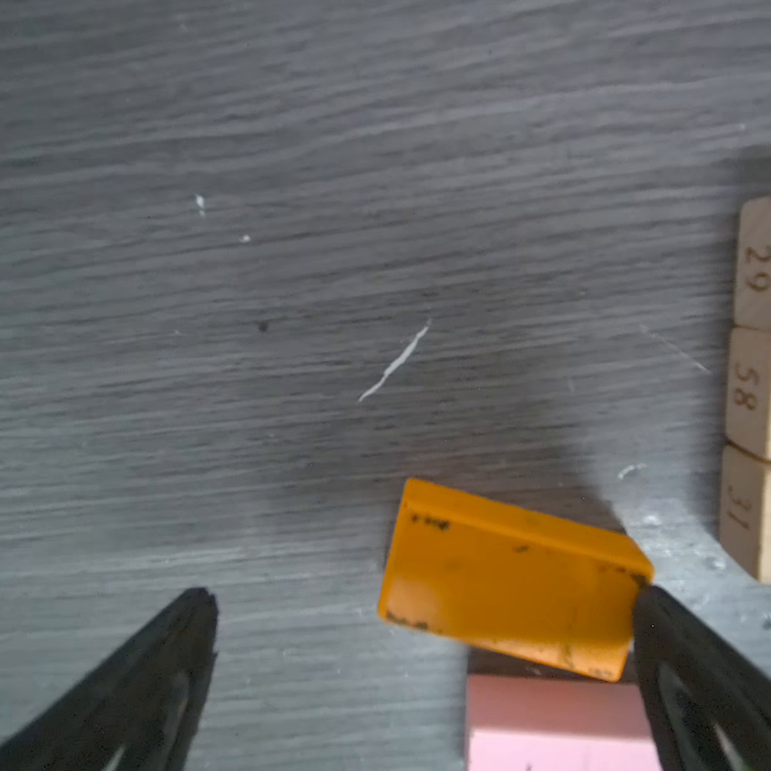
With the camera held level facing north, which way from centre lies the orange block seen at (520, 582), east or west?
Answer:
east
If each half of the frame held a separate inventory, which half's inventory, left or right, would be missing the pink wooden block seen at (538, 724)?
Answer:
left
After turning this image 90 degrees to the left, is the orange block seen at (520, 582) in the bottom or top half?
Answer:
top
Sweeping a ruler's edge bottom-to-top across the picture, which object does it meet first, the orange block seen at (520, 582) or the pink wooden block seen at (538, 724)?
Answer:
the pink wooden block
